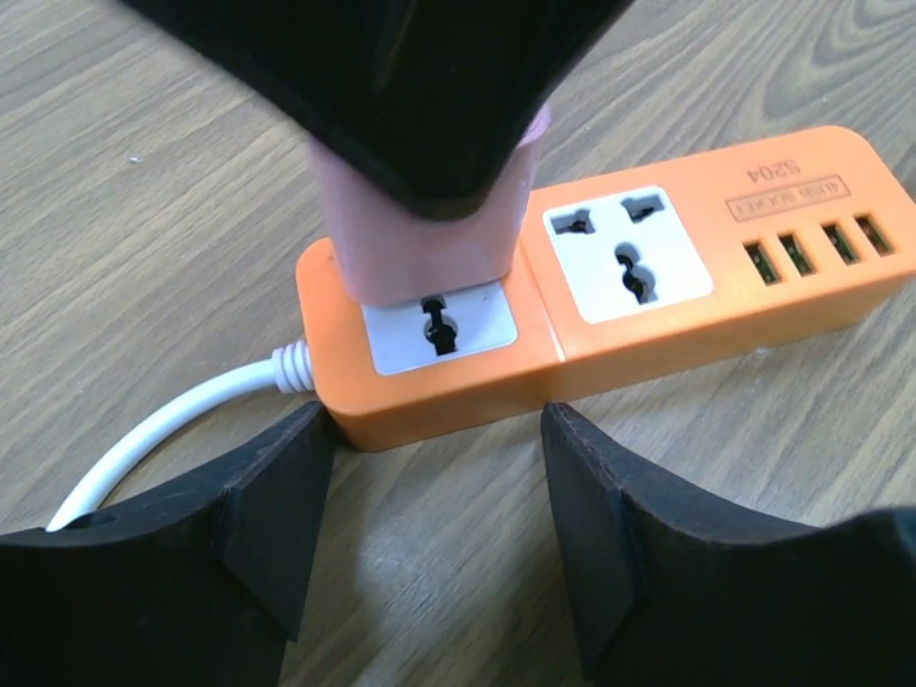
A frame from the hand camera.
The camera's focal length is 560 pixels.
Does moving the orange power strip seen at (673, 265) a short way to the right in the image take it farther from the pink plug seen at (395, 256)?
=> Yes.
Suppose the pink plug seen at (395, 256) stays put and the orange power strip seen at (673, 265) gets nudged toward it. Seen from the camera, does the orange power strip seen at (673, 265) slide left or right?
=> Left.
